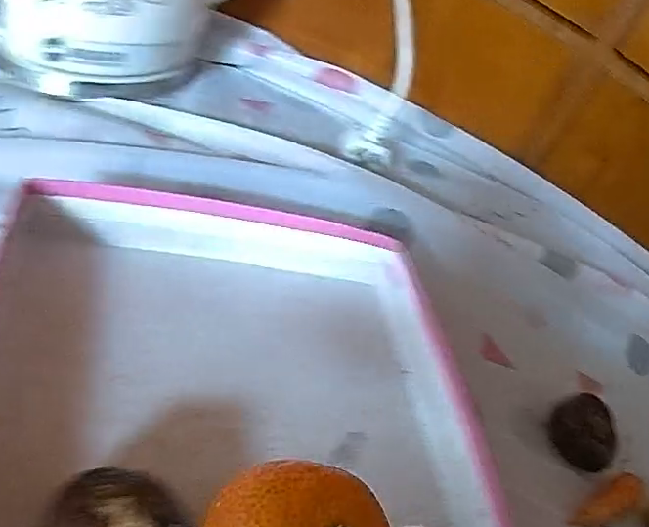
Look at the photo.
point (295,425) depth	0.230 m
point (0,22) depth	0.365 m
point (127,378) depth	0.216 m
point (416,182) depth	0.446 m
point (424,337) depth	0.268 m
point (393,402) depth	0.260 m
